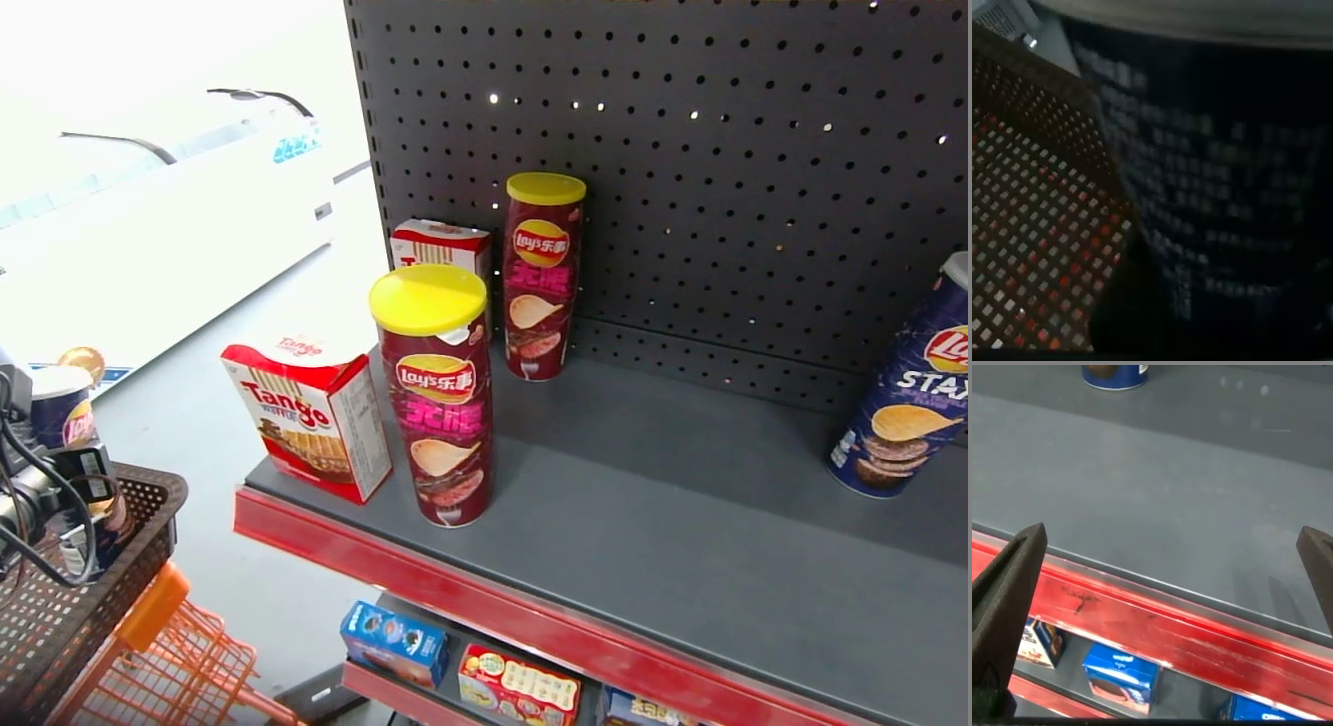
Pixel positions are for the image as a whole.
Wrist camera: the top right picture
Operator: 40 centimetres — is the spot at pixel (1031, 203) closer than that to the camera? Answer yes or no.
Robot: yes
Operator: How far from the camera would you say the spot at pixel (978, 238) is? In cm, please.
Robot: That's 28.1 centimetres.
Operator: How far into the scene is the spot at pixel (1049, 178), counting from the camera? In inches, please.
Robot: 11.3 inches.
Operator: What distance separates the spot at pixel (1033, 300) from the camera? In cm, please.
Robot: Estimated at 25.1 centimetres.
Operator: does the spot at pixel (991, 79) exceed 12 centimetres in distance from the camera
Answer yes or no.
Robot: yes
